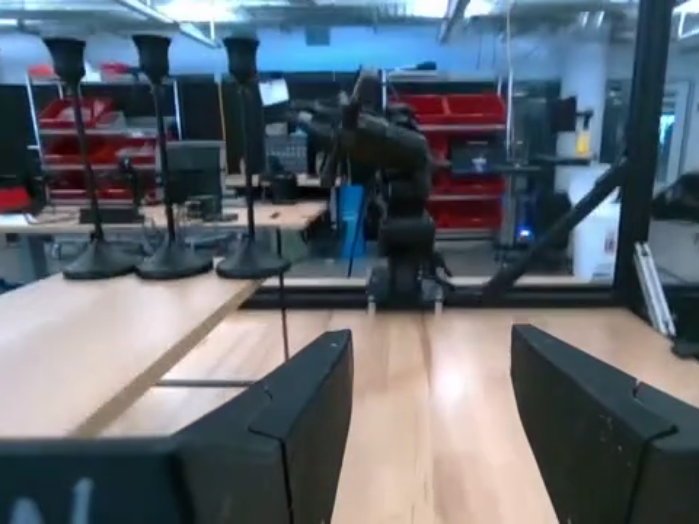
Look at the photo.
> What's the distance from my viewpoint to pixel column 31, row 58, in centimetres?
478 centimetres
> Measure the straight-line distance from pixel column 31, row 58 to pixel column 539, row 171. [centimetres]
484 centimetres
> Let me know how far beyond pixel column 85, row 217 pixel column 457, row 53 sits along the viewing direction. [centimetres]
250 centimetres
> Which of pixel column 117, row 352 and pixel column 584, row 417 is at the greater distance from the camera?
pixel column 117, row 352
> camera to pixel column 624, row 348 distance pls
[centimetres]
58 centimetres
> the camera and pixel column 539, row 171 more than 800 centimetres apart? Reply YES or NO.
NO
